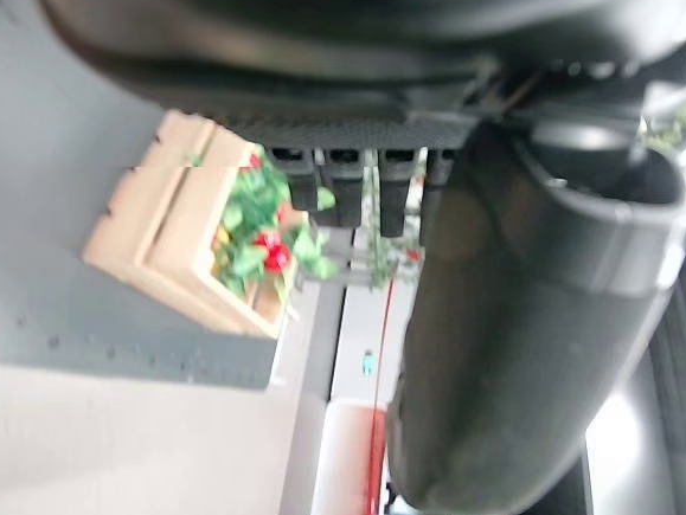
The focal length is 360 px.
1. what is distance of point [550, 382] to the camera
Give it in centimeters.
6.0 centimeters
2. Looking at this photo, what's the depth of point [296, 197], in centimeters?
13.5 centimeters
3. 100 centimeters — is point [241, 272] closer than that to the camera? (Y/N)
Y
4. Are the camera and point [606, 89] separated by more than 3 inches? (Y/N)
N
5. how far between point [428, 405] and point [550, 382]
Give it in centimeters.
2.6 centimeters
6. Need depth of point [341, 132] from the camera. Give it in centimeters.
7.2 centimeters
